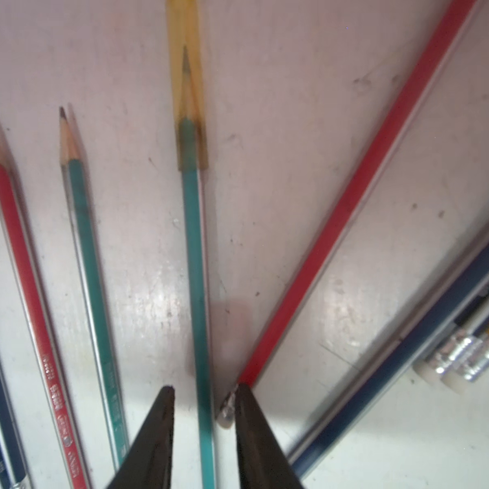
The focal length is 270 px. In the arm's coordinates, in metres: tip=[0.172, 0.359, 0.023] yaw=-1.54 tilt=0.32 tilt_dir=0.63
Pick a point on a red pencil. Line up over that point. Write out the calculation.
Red pencil: at (9, 209)
Going straight down, the gripper lands at: (214, 379)
Error right in the picture ≈ -0.078 m
Error up in the picture ≈ 0.059 m
Picture right, in the arm's axes = (cos(yaw), sin(yaw)) = (cos(-1.54), sin(-1.54)) = (0.031, -1.000)
Picture up, in the arm's axes = (-sin(yaw), cos(yaw)) = (1.000, 0.031)
Move = error right × picture right + error up × picture up = -0.078 × (0.031, -1.000) + 0.059 × (1.000, 0.031) = (0.057, 0.080) m
New position = tip + move = (0.172, 0.359) + (0.057, 0.080) = (0.229, 0.439) m
Length of the move = √(0.057² + 0.080²) = 0.098 m
Lined up before the move (within 0.02 m)? 0.098 ≥ 0.02, so no
